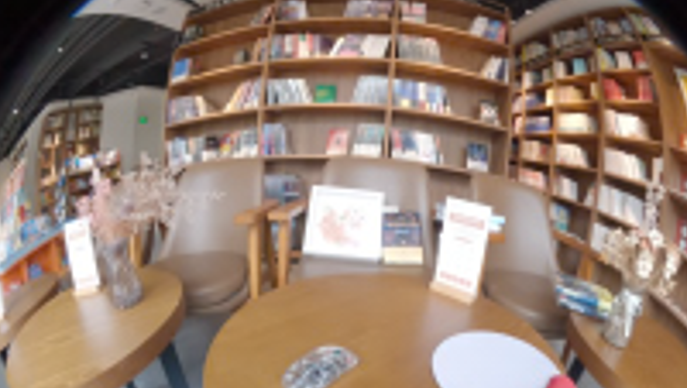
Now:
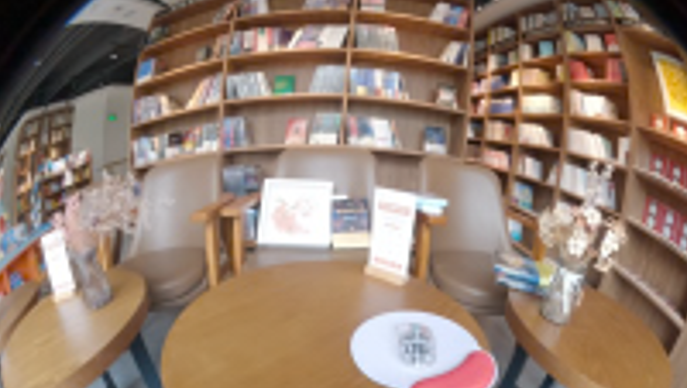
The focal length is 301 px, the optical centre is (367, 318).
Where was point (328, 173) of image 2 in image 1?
[378, 184]
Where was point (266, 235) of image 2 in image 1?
[313, 244]
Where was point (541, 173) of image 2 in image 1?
[577, 194]
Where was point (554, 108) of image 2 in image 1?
[590, 127]
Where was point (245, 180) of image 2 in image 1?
[285, 188]
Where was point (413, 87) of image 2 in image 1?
[455, 102]
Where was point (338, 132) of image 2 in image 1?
[382, 144]
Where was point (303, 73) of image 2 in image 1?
[345, 83]
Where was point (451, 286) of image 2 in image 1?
[509, 307]
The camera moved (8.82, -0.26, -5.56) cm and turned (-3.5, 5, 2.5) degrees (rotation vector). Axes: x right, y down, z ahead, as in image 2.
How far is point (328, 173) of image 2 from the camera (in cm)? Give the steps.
Match in image 1: (378, 184)
Lens distortion: too large to triangulate
Depth ≈ 120.0 cm
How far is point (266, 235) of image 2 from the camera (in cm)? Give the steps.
Match in image 1: (313, 244)
Lens distortion: too large to triangulate
Depth ≈ 114.0 cm
